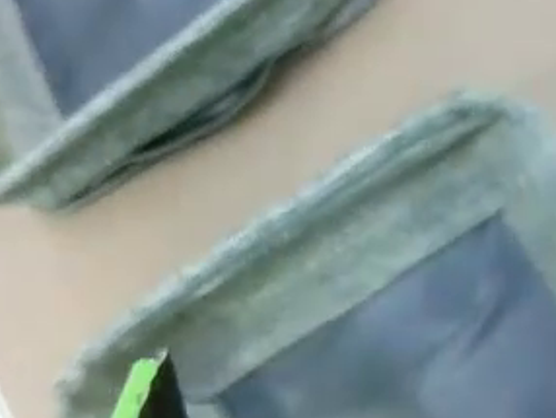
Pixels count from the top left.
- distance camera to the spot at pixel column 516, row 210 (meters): 0.284
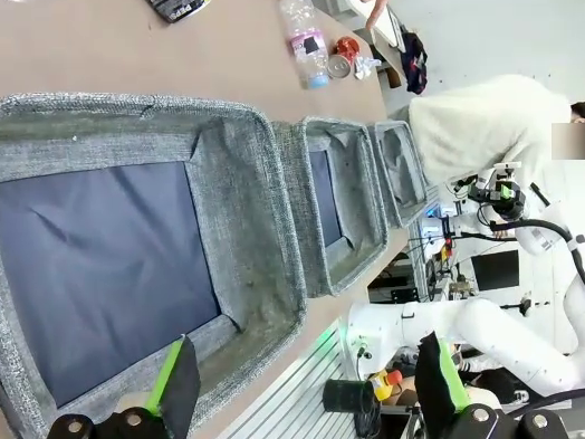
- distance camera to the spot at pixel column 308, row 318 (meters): 0.583
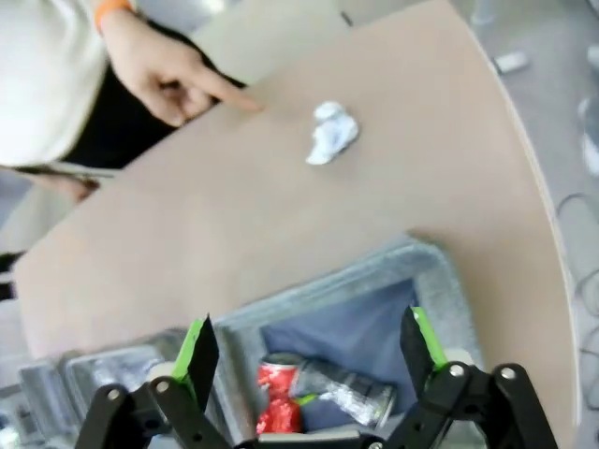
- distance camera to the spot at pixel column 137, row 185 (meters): 0.523
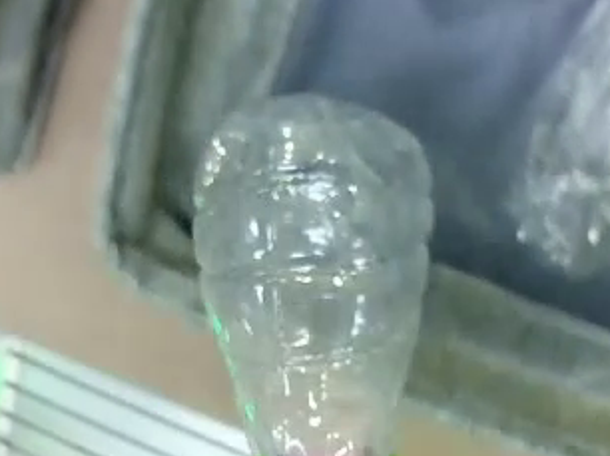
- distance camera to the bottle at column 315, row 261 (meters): 0.121
